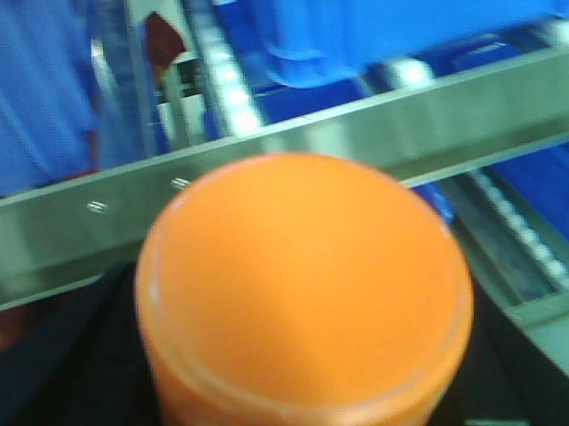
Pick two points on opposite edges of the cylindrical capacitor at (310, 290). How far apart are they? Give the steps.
Actual size ~ 4.8 cm
Edge pixels: (135, 290), (473, 290)
Size in pixels = 473 - 135 = 338 px
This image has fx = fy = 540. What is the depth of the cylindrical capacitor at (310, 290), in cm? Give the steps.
Distance from the camera = focal length * actual size / size in pixels = 540 * 4.8 / 338 = 7.7 cm
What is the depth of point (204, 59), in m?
0.52
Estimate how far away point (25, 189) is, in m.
0.37
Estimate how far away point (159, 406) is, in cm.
8.0
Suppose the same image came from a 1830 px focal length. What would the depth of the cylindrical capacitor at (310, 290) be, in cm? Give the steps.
Distance from the camera = focal length * actual size / size in pixels = 1830 * 4.8 / 338 = 26.0 cm
